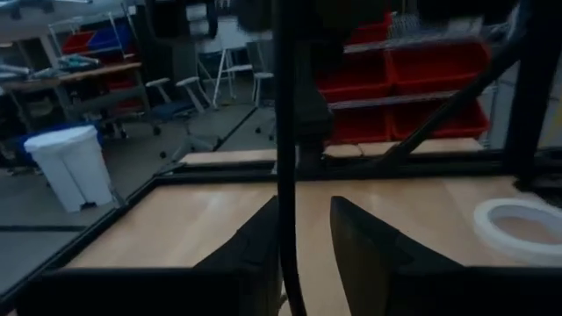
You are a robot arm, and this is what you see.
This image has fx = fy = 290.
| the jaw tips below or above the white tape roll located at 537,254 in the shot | above |
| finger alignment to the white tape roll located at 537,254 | 28.0 centimetres to the right, 15.4 centimetres down |
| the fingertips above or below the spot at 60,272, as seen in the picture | above |
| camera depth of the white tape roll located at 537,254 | 32.0 centimetres |
